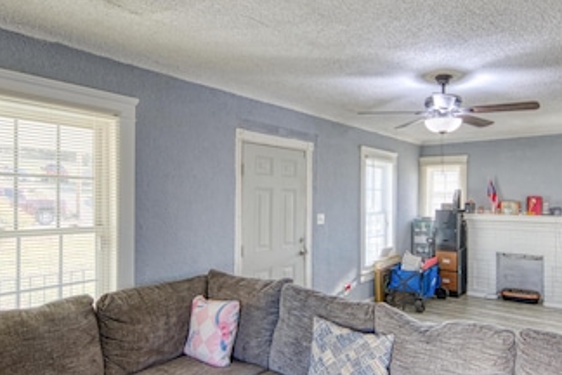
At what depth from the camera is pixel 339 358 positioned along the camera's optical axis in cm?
195

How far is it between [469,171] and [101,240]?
200 inches

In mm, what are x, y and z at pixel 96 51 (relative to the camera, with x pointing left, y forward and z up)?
(1130, 2833, 849)

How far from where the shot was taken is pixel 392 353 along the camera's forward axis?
1.87m

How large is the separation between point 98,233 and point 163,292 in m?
0.59

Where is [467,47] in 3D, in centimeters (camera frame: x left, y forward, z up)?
(-115, 246, 85)

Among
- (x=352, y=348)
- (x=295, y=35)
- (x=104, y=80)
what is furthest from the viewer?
(x=104, y=80)

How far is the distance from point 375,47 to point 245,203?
1.84m

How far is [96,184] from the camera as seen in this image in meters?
2.92

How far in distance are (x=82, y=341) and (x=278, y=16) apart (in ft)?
6.61

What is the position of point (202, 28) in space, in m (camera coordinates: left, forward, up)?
(0.41, 2.40, 0.87)

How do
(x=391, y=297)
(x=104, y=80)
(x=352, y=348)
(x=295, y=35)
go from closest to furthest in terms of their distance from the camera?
1. (x=352, y=348)
2. (x=295, y=35)
3. (x=104, y=80)
4. (x=391, y=297)

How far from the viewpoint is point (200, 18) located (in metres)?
2.27

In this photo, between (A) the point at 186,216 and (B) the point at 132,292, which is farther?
(A) the point at 186,216

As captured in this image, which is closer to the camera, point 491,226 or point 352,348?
point 352,348

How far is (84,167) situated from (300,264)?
2268 mm

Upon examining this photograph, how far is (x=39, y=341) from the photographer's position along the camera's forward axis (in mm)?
2235

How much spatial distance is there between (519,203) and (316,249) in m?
3.16

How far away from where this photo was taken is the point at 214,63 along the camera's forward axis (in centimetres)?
300

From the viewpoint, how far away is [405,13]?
2057 millimetres

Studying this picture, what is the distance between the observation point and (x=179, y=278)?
10.7 ft

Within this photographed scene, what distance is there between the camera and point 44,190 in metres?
2.68

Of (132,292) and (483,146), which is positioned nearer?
(132,292)
